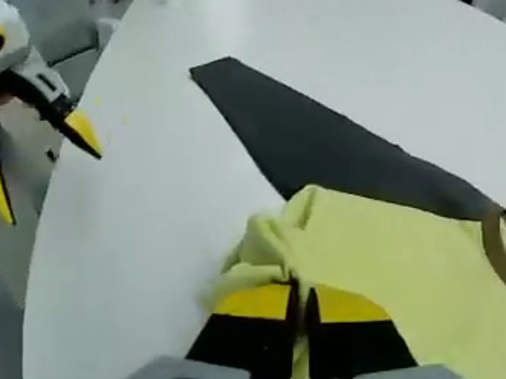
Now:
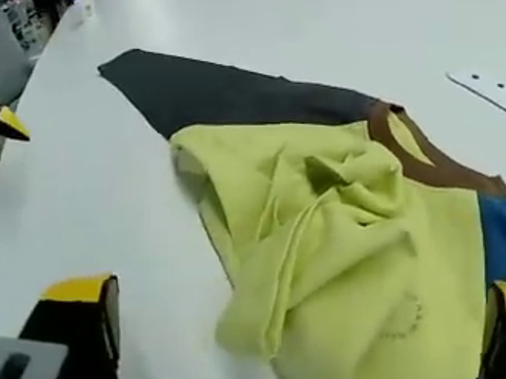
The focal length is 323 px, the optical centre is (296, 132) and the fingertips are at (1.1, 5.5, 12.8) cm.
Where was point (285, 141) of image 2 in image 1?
[405, 228]
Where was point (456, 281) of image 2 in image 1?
out of view
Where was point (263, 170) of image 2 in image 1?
[375, 253]
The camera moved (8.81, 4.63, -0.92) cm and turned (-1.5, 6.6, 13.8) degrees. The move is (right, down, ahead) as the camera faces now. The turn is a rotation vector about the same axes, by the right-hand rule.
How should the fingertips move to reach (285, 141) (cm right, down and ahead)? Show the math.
In image 1: (405, 228)
Lens distortion: too large to triangulate
Depth by eye: about 27.2 cm
Right of the camera = (x - centre x) * depth / focal length = (285 - 296) * 27.2 / 323 = -0.9 cm
Down from the camera = (y - centre y) * depth / focal length = (141 - 132) * 27.2 / 323 = 0.8 cm
Offset = (right, down, depth) - fingertips = (-0.9, 0.8, 27.2) - (1.1, 5.5, 12.8) = (-2.0, -4.7, 14.4) cm
Between the fingers? no
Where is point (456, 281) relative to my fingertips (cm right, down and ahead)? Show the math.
In image 1: out of view, so can't triangulate
Depth by eye: about 16.2 cm
Right of the camera: about 9.6 cm
Down from the camera: about 9.0 cm
Offset = (right, down, depth) - fingertips = (9.6, 9.0, 16.2) - (1.1, 5.5, 12.8) = (8.5, 3.5, 3.4) cm
Between the fingers? no
